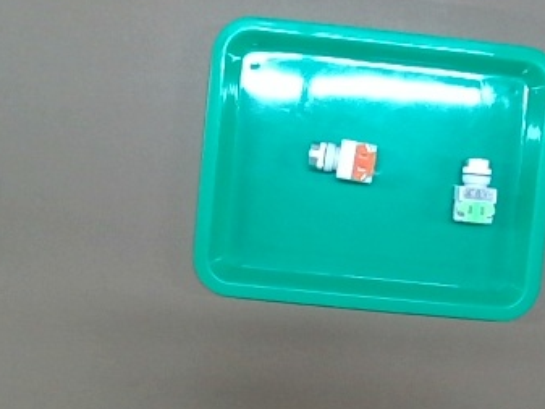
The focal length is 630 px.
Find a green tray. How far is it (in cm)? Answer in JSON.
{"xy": [287, 233], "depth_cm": 62.2}
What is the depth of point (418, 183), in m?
0.625
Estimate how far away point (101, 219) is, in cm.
61.5
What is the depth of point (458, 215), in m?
0.602
